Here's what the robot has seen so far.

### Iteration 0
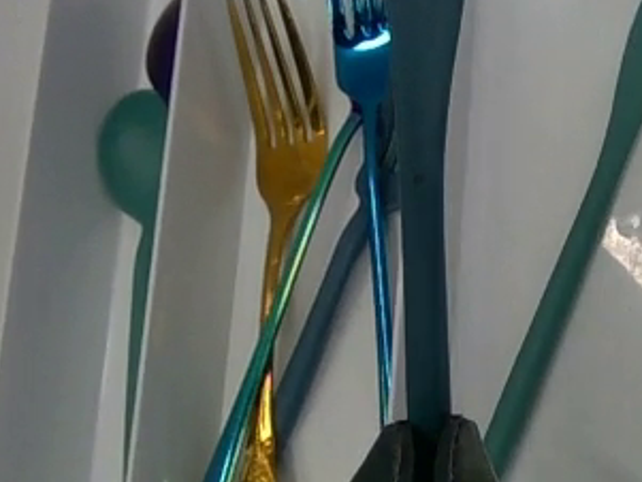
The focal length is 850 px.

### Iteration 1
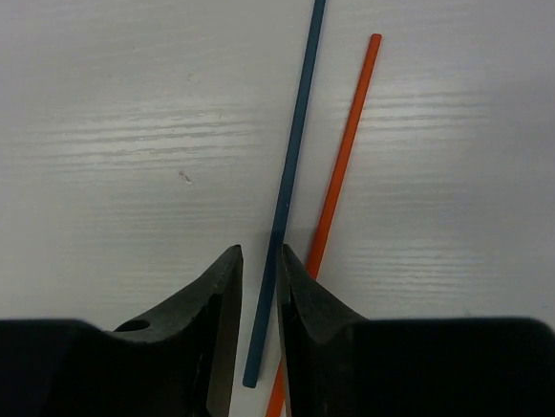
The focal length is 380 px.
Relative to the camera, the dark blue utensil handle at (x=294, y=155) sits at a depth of 16.1 cm.
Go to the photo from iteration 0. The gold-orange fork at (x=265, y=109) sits 28.1 cm from the camera.
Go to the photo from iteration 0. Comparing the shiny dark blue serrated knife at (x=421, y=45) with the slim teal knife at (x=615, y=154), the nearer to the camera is the shiny dark blue serrated knife.
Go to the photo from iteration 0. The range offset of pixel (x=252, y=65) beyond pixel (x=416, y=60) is 14.6 cm.
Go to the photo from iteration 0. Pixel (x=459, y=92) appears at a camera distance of 24.8 cm.
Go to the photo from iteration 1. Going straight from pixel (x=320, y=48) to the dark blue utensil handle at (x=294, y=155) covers 4.5 cm.
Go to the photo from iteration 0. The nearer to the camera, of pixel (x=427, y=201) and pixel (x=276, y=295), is pixel (x=427, y=201).
